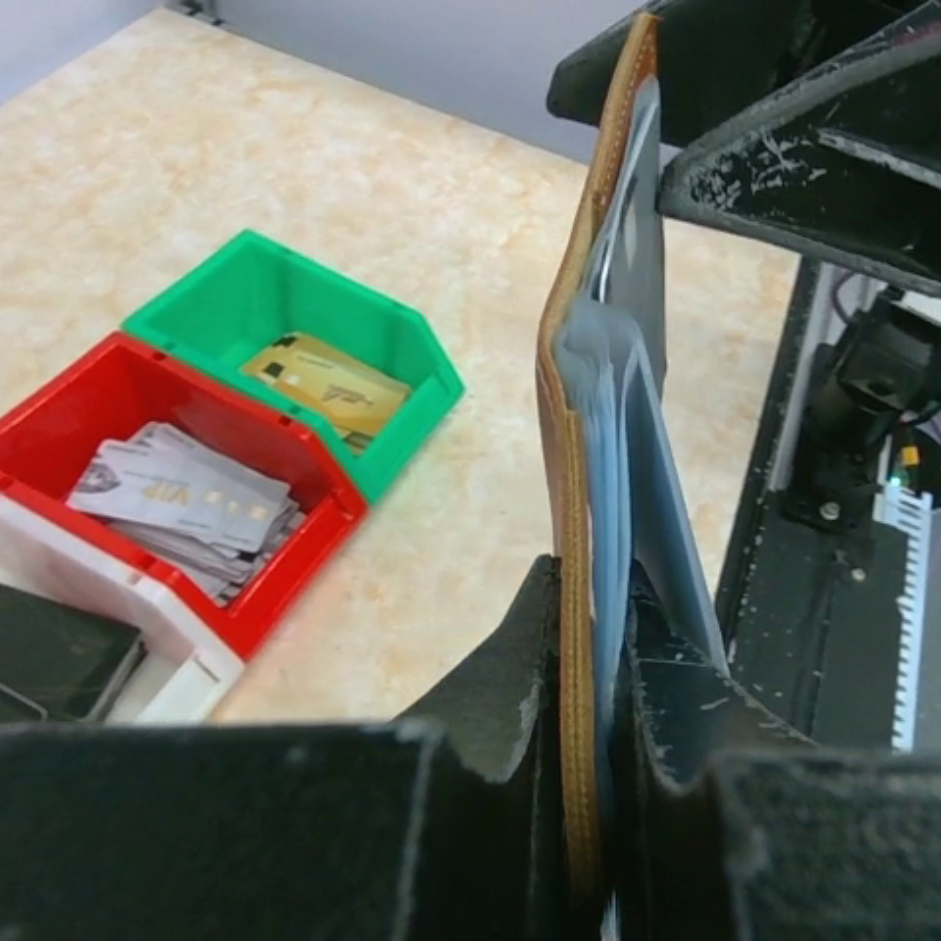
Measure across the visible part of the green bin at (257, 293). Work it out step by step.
Actual size: about 18.4 cm
Opposite edges: (195, 268), (430, 432)
Size in pixels = sqrt((430 - 195)^2 + (432 - 268)^2) = 287 px
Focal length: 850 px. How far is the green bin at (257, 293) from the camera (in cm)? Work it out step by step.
Depth = focal length * actual size / size in pixels = 850 * 18.4 / 287 = 54.5 cm
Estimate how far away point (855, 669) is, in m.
0.561
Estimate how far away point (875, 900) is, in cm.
3.3
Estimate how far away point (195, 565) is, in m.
0.494
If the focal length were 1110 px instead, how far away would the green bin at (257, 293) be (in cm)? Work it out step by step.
Depth = focal length * actual size / size in pixels = 1110 * 18.4 / 287 = 71.2 cm
